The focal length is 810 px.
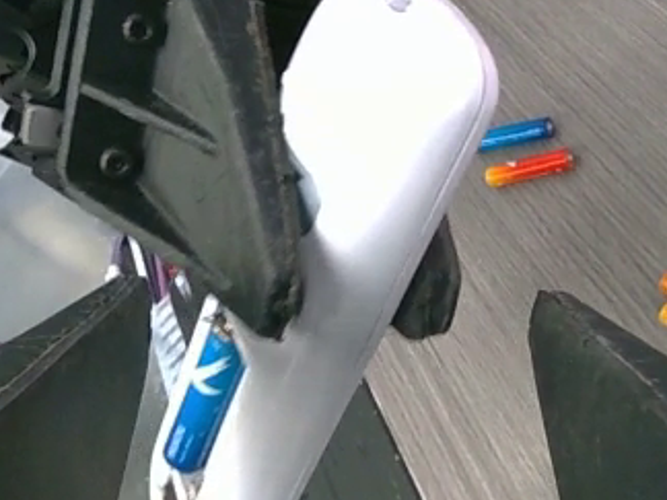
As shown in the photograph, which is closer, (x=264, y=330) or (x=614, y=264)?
(x=264, y=330)

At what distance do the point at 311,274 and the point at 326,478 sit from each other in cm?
28.7

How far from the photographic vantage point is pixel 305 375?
0.478 feet

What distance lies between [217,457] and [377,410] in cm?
23.6

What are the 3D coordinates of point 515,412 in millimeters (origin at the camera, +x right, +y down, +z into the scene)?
(78, 69, 348)

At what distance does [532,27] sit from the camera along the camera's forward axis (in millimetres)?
411

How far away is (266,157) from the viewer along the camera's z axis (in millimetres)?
135

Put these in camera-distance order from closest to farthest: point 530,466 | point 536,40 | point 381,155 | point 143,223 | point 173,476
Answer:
point 381,155 → point 143,223 → point 173,476 → point 530,466 → point 536,40

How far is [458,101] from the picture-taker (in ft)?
0.39

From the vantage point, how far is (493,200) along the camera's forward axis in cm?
39.2

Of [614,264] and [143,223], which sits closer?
[143,223]

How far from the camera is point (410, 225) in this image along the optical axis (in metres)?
0.13

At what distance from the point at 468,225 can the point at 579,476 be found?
28.4 centimetres

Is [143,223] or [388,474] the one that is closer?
[143,223]

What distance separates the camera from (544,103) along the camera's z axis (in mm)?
390

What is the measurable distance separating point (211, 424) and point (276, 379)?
0.099 ft

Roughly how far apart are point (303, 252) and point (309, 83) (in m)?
0.03

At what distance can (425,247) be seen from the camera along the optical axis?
137 millimetres

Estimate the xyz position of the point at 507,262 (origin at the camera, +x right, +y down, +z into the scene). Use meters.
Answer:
(0.081, 0.006, 0.375)

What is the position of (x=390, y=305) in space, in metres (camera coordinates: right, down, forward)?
(0.010, 0.009, 0.140)

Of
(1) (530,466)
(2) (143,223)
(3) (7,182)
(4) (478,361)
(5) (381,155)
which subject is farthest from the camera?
(3) (7,182)

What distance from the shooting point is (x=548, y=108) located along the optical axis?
0.39 m

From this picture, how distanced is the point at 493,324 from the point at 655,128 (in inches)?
4.44
